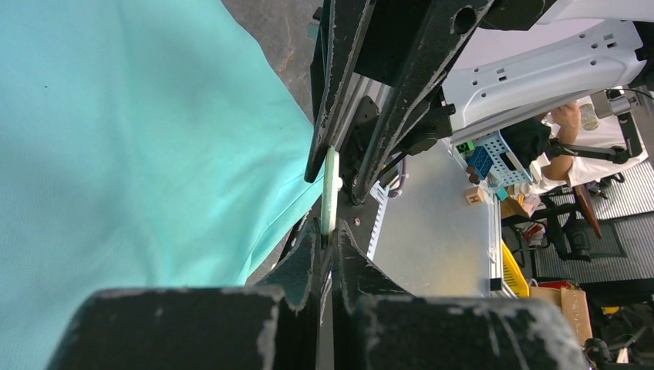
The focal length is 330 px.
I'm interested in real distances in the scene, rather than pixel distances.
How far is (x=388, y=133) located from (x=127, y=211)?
217mm

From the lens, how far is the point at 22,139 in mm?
221

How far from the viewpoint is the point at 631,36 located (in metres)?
0.342

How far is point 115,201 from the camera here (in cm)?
24.8

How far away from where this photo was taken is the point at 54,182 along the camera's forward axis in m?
0.226

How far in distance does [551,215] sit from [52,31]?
4011 mm

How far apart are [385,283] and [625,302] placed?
4.375 metres

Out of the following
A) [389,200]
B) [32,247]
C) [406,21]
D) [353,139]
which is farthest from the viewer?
[389,200]

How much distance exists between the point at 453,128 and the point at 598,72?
0.155 metres

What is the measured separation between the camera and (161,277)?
247 millimetres

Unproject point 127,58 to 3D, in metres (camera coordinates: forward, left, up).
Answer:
(0.289, 0.179, 0.111)

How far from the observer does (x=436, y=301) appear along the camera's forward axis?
0.108ft

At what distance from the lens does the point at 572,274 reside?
11.117ft

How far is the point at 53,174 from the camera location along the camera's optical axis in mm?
228

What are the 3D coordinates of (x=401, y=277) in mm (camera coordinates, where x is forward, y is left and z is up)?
(494, -102, -137)

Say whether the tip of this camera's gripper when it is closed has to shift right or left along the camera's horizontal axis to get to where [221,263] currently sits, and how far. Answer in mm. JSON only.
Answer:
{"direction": "left", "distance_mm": 94}

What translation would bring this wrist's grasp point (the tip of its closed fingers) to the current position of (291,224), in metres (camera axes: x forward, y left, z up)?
(0.207, 0.041, -0.023)

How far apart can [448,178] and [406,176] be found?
204mm

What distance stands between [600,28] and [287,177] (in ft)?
1.229

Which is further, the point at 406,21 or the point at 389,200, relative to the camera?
the point at 389,200

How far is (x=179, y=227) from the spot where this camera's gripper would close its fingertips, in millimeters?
181

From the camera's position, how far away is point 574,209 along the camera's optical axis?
321.8 cm

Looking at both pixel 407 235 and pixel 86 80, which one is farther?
pixel 407 235

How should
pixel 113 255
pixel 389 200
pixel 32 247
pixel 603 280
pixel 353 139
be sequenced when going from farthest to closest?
pixel 603 280, pixel 389 200, pixel 353 139, pixel 113 255, pixel 32 247

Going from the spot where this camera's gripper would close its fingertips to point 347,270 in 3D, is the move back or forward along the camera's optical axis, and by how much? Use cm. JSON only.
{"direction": "back", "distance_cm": 6.0}

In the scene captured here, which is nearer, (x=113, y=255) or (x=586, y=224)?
(x=113, y=255)

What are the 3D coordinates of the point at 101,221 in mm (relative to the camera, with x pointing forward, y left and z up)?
(238, 167, -26)
